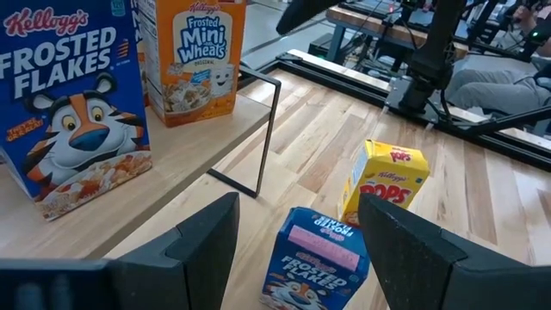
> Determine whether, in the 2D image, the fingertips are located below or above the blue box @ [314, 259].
above
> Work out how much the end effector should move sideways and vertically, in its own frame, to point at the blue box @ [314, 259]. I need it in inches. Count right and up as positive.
(0.7, -3.6)
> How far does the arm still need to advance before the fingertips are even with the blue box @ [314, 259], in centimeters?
7.9
